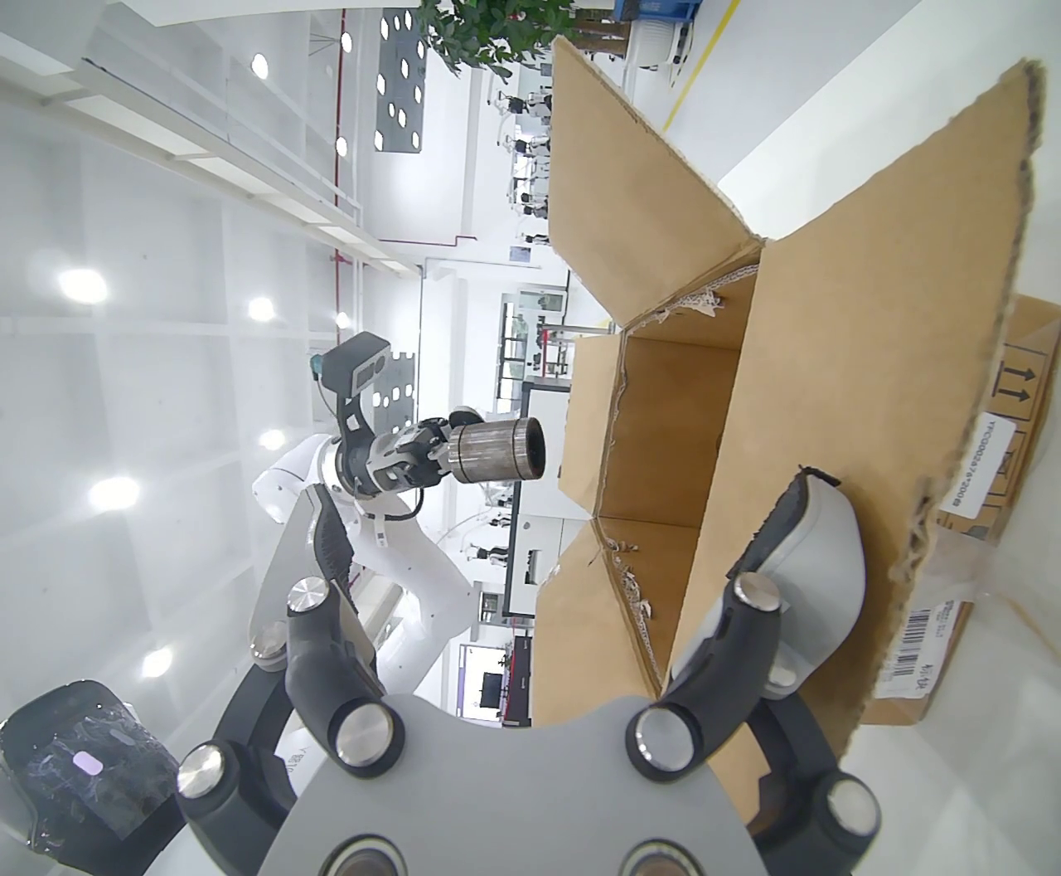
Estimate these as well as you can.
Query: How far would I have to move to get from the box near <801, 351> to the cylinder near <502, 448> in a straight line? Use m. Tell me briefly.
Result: approx 0.243 metres
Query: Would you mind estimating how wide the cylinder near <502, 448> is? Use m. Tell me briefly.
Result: I'd say 0.051 metres.
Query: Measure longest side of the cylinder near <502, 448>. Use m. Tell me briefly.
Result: Roughly 0.085 metres at its longest.
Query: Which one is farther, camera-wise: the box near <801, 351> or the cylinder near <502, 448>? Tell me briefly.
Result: The cylinder is the farther one.
